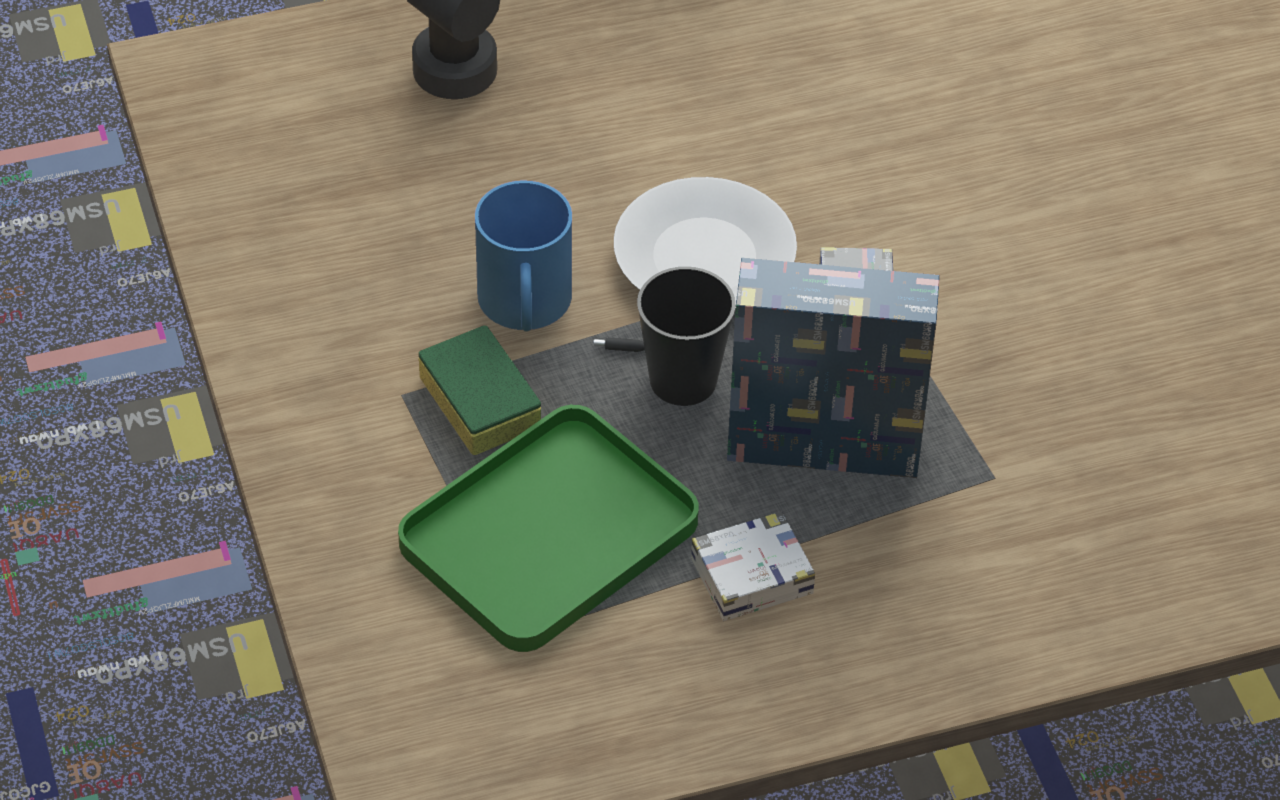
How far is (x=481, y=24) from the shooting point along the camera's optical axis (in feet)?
10.519

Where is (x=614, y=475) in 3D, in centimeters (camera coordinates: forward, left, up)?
(295.1, 2.2, -6.6)

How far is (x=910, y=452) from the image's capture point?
2931 mm

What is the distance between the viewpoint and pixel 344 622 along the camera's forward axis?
284.7 cm

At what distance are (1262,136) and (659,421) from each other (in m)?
0.692

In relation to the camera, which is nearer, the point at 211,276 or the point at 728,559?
the point at 728,559

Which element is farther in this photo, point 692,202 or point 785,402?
point 692,202

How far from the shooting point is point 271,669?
3.764 metres

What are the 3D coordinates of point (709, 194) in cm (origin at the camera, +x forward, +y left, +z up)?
(316.0, -6.5, 19.4)

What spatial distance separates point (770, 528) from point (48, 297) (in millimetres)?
1517

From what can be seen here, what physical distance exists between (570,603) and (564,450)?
0.169 m

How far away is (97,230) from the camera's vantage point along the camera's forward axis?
4.198 meters

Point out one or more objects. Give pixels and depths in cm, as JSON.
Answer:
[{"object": "box", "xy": [831, 367], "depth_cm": 285.7}]

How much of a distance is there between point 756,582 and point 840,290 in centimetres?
25.7

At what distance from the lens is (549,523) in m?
2.915

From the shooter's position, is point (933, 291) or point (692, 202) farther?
point (692, 202)

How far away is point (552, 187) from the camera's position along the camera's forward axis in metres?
3.037

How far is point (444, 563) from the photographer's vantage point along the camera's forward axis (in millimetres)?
2885
